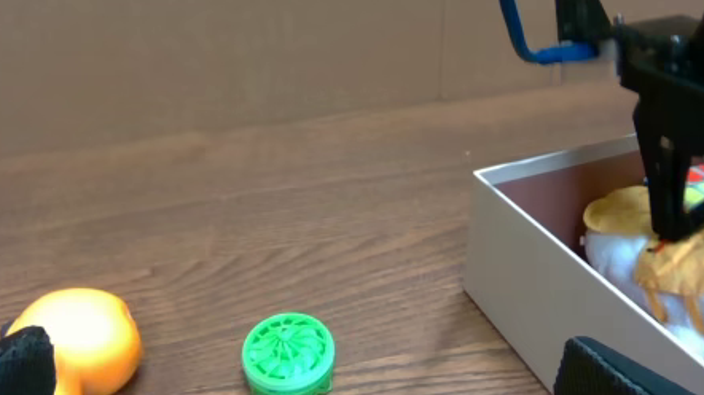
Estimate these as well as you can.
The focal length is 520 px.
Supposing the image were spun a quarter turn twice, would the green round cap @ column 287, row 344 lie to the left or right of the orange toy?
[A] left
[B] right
[A]
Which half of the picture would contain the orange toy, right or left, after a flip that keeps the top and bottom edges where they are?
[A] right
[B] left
[A]
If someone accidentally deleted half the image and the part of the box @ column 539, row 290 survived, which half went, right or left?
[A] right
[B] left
[B]
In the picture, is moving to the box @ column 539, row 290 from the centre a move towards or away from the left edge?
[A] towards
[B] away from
[B]
